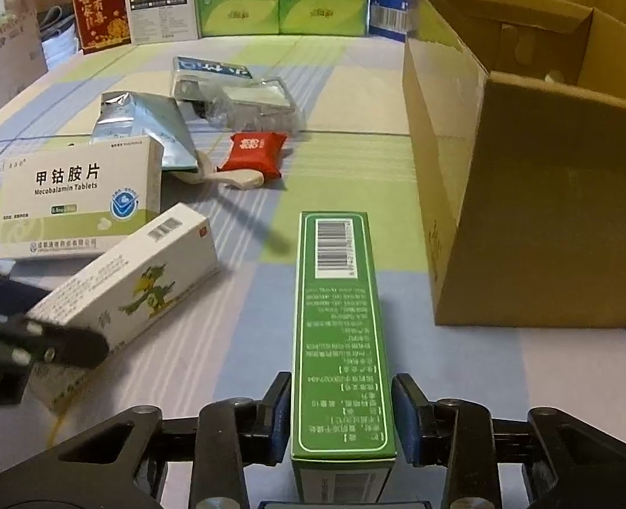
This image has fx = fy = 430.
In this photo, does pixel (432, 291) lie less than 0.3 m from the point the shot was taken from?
Yes
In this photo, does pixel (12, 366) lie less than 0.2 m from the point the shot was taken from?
Yes
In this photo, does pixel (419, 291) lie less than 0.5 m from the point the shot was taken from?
Yes
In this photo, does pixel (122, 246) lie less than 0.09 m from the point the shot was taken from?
No
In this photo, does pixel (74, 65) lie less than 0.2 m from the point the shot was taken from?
No
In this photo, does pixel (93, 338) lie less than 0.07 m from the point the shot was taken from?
No
